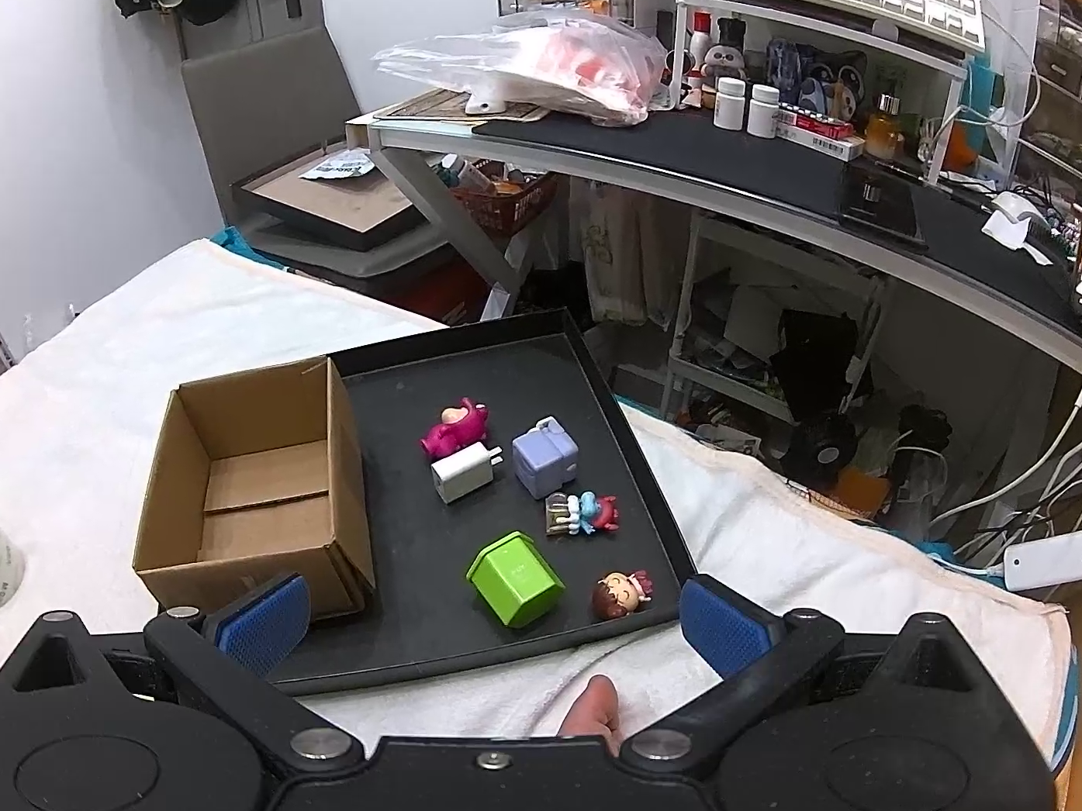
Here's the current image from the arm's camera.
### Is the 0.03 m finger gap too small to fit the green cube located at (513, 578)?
yes

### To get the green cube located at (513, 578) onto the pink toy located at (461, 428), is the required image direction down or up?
up

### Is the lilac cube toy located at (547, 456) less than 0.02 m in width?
no

